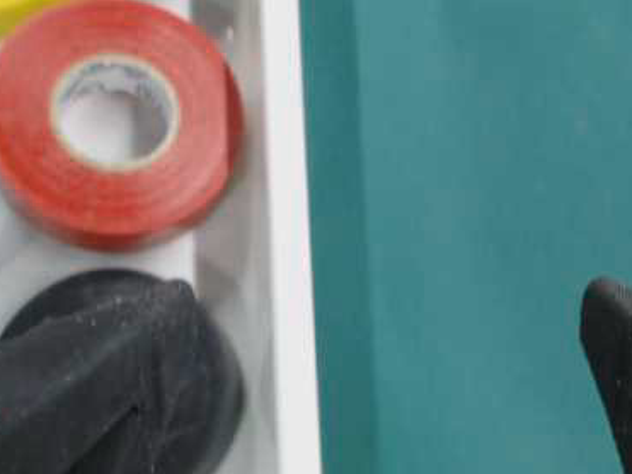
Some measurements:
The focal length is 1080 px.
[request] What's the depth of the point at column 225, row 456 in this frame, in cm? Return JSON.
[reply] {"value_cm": 31.1}
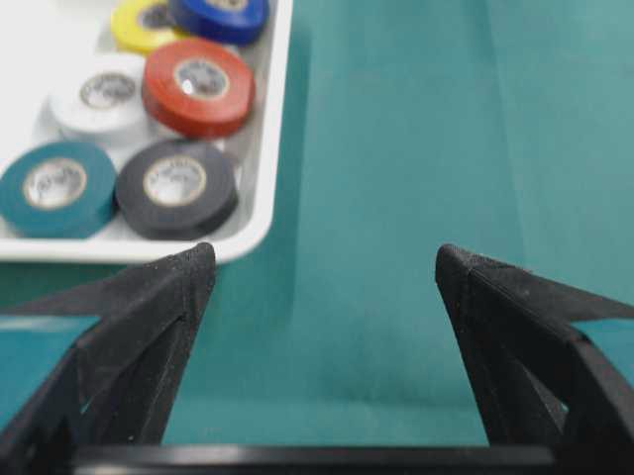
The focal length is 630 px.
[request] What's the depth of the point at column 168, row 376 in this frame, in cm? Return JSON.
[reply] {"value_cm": 13.6}
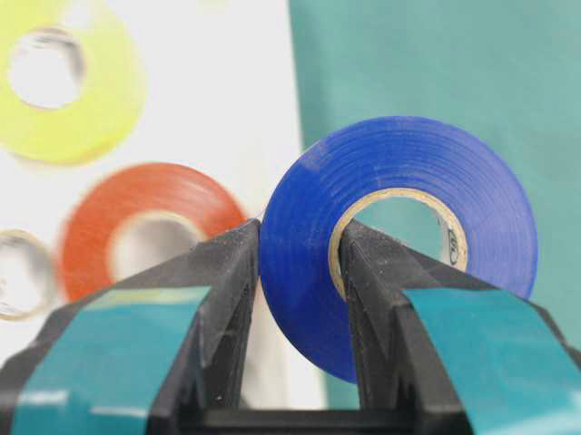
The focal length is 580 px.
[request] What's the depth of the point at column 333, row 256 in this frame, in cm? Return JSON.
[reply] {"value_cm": 14.3}
